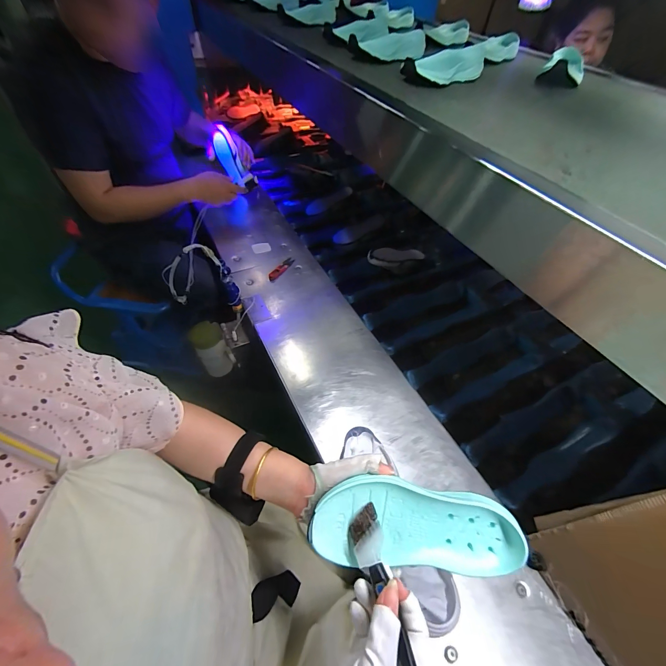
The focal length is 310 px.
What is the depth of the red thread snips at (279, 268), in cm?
83.4
